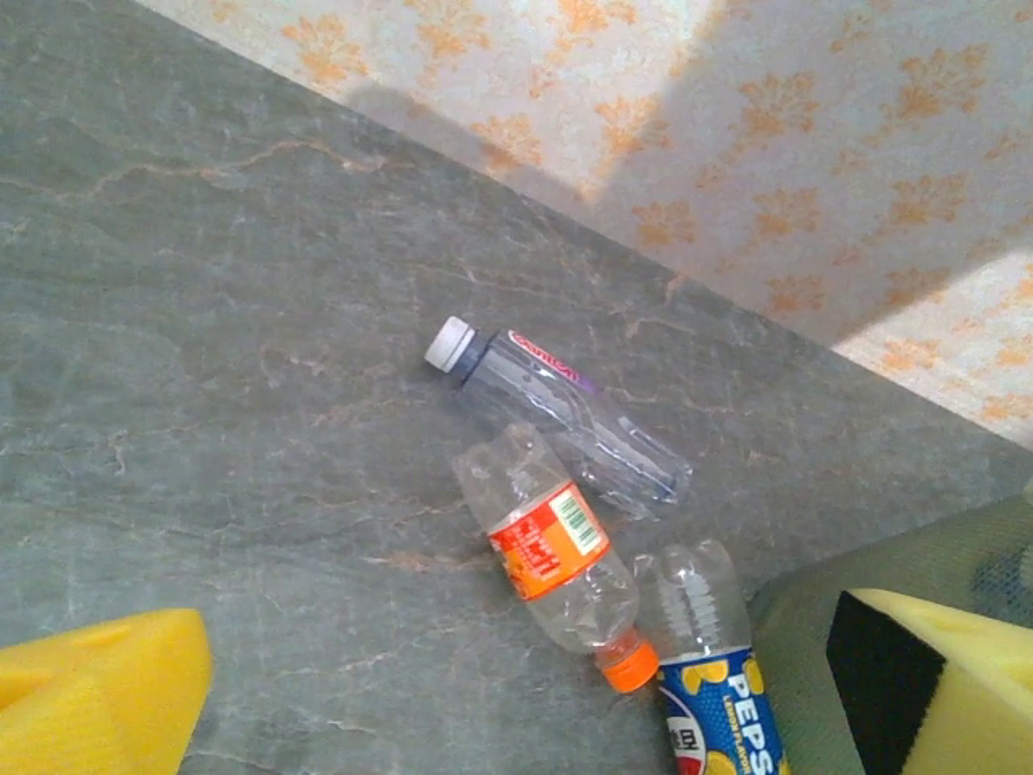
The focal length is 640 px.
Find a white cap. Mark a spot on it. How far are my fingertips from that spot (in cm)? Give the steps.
Where the fingertips would meet: pixel (516, 624), depth ~ 9.4 cm
White cap: pixel (454, 338), depth ~ 37.4 cm
Ahead = object depth - fingertip depth = 37.4 - 9.4 = 28.0 cm
Right of the fingertips ~ -3.3 cm
Down from the fingertips ~ -6.4 cm
Total distance = sqrt(ahead**2 + right**2 + down**2) = sqrt(28.0**2 + (-3.3)**2 + (-6.4)**2) = 28.9 cm
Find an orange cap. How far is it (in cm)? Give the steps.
Pixel: (630, 674)
Opposite edges: (612, 684), (655, 652)
Size in pixels = sqrt((655 - 612)**2 + (684 - 652)**2) = 54 px
Actual size ~ 2.9 cm
Depth = focal length * actual size / size in pixels = 640 * 2.9 / 54 = 34.4 cm
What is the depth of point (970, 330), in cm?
56.0
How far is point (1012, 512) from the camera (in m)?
0.29
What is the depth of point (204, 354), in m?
0.35
